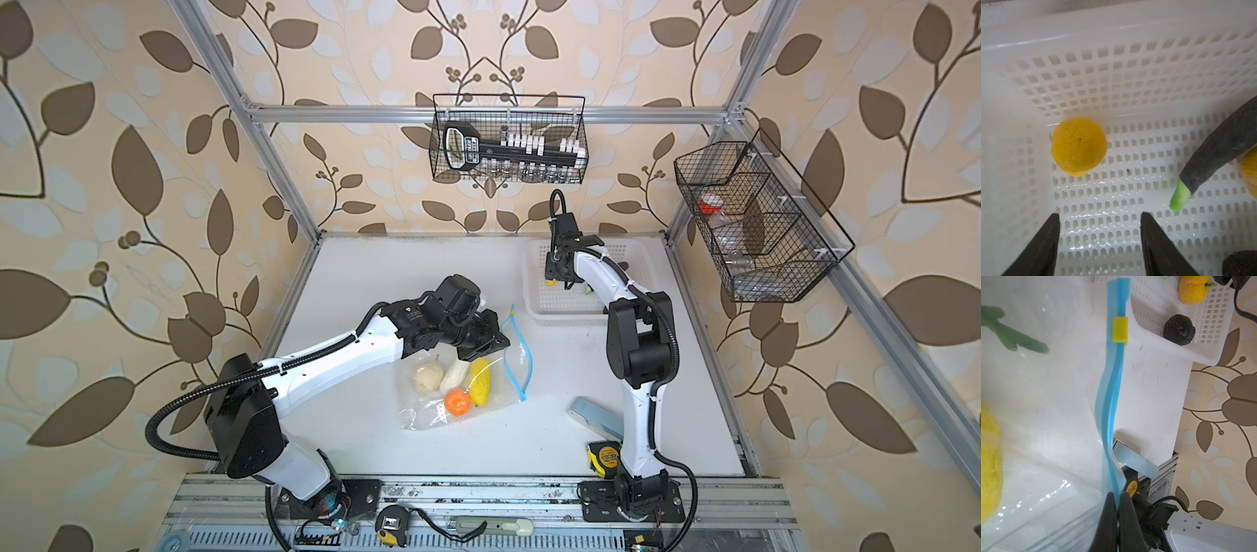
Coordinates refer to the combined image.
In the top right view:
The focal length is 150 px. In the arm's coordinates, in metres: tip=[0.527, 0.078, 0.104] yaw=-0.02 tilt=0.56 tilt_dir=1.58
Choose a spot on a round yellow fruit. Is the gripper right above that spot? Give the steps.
Round yellow fruit: pixel (1079, 146)
Where the gripper would land: (1099, 188)
Gap right in the image ~ -0.017 m
Gap up in the image ~ 0.044 m
Image right, in the arm's axes = (cos(yaw), sin(yaw)) = (cos(-0.02), sin(-0.02)) = (1.000, -0.020)
Image up, in the arm's axes = (-sin(yaw), cos(yaw)) = (0.020, 1.000)
Move = gap right * image right + gap up * image up = -0.017 * (1.000, -0.020) + 0.044 * (0.020, 1.000) = (-0.016, 0.044) m
Goal = tip + move = (0.527, 0.078) + (-0.016, 0.044) = (0.511, 0.122) m
Length of the move = sqrt((-0.016)**2 + 0.044**2) = 0.047 m
Lined up (within 0.02 m)? 0.047 >= 0.02, so no
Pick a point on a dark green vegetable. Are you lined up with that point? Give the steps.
Dark green vegetable: pixel (1246, 133)
Where the gripper would land: (1099, 188)
Gap right in the image ~ 0.137 m
Gap up in the image ~ 0.056 m
Image right, in the arm's axes = (cos(yaw), sin(yaw)) = (cos(-0.02), sin(-0.02)) = (1.000, -0.020)
Image up, in the arm's axes = (-sin(yaw), cos(yaw)) = (0.020, 1.000)
Move = gap right * image right + gap up * image up = 0.137 * (1.000, -0.020) + 0.056 * (0.020, 1.000) = (0.138, 0.053) m
Goal = tip + move = (0.527, 0.078) + (0.138, 0.053) = (0.665, 0.131) m
Length of the move = sqrt(0.138**2 + 0.053**2) = 0.148 m
Lined up (within 0.02 m)? 0.148 >= 0.02, so no
